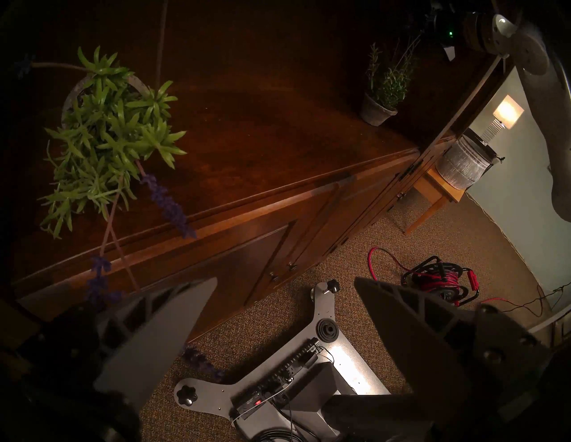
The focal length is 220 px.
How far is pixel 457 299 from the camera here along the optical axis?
1112 millimetres

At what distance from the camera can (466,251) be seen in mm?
1771

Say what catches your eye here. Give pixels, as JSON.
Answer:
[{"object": "red cable reel", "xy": [441, 280]}]

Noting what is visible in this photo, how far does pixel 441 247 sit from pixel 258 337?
1.637 meters

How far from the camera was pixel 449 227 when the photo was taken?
6.228 feet

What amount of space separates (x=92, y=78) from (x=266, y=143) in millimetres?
245

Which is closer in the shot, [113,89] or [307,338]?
[113,89]

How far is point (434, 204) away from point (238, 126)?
1465 mm

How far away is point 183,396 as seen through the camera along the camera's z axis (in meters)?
0.520

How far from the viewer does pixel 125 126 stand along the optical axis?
132mm

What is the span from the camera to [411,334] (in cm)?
6.9

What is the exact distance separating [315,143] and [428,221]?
186.8 cm

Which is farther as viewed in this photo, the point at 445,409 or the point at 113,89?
the point at 113,89

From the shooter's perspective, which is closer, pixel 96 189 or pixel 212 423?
pixel 96 189

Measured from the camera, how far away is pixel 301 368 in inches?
28.34

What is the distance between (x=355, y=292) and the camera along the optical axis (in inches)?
44.42

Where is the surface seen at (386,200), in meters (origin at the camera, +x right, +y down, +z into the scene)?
(0.427, -0.090, 0.886)

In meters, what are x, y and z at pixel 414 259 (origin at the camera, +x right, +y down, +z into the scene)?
(0.906, 0.260, 1.448)
